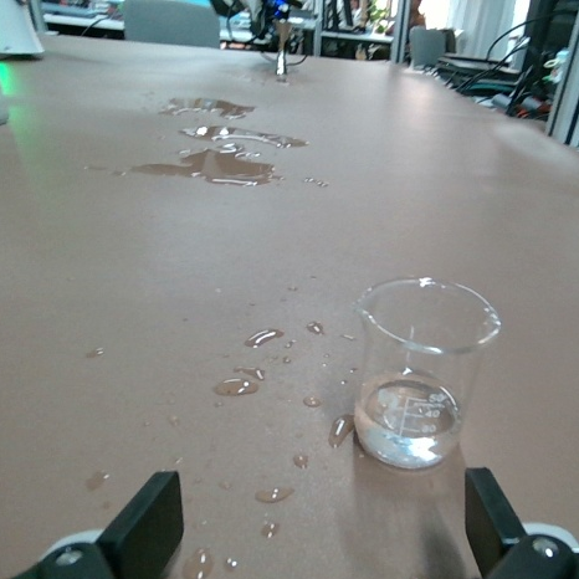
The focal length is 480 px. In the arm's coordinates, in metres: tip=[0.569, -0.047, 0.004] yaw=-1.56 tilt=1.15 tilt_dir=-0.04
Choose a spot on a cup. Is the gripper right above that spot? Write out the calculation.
Cup: at (430, 328)
Where the gripper would land: (322, 504)
Offset right in the picture ≈ 0.038 m
Offset up in the picture ≈ 0.049 m
Picture right, in the arm's axes = (cos(yaw), sin(yaw)) = (cos(-1.56), sin(-1.56)) = (0.011, -1.000)
Picture up, in the arm's axes = (-sin(yaw), cos(yaw)) = (1.000, 0.011)
Move = offset right · picture right + offset up · picture up = 0.038 · (0.011, -1.000) + 0.049 · (1.000, 0.011) = (0.049, -0.037) m
Goal = tip + move = (0.569, -0.047) + (0.049, -0.037) = (0.618, -0.084) m
Distance to move = √(0.049² + (-0.037)²) = 0.061 m
Lined up (within 0.02 m)? 0.061 ≥ 0.02, so no
